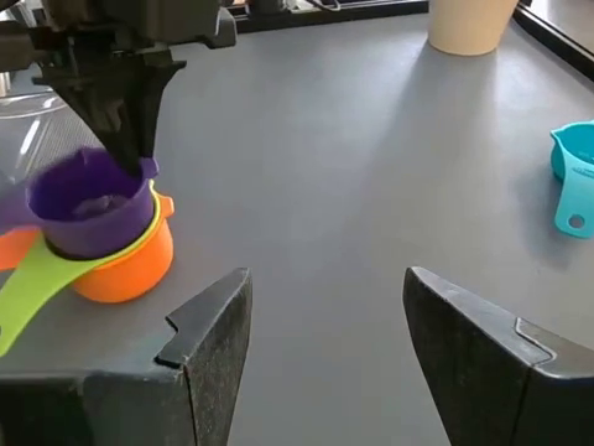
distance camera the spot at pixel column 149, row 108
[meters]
approximately 0.258 m
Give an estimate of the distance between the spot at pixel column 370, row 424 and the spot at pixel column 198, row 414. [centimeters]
approximately 19.6 cm
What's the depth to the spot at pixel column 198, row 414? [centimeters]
approximately 6.6 cm
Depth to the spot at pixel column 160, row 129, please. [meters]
approximately 0.479 m
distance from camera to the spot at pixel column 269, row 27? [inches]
approximately 25.1 in
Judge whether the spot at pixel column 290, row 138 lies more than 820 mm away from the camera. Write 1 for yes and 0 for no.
0
